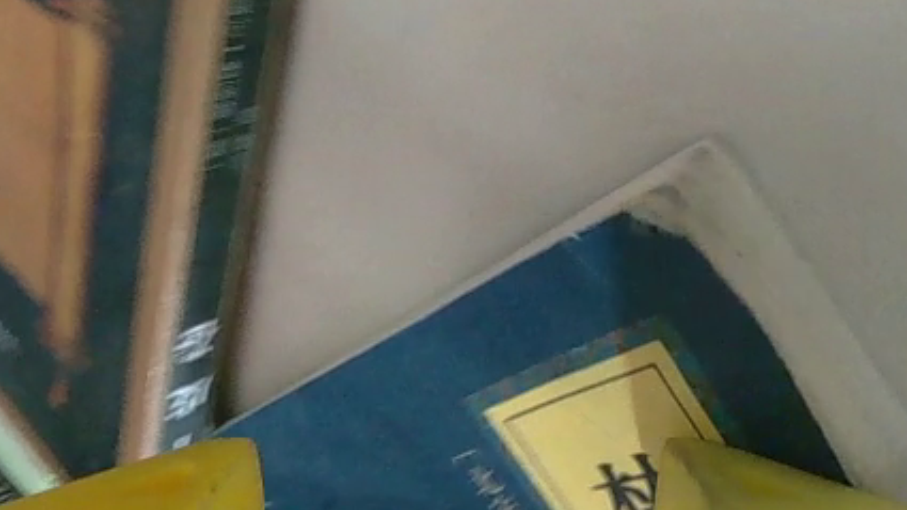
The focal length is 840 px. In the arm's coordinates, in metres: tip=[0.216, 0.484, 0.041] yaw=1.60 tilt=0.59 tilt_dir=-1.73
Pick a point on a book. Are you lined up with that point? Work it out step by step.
Book: pixel (459, 479)
Spot straight below the gripper: (544, 394)
Error right in the image ≈ -0.013 m
Error up in the image ≈ -0.020 m
Image right, in the arm's axes = (cos(yaw), sin(yaw)) = (cos(1.60), sin(1.60)) = (-0.029, 1.000)
Image up, in the arm's axes = (-sin(yaw), cos(yaw)) = (-1.000, -0.029)
Move = error right * image right + error up * image up = -0.013 * (-0.029, 1.000) + (-0.020) * (-1.000, -0.029) = (0.020, -0.012) m
Target = tip + move = (0.216, 0.484) + (0.020, -0.012) = (0.236, 0.472) m
Length of the move = sqrt(0.020^2 + (-0.012)^2) = 0.023 m
Lined up (within 0.02 m)? 0.023 >= 0.02, so no
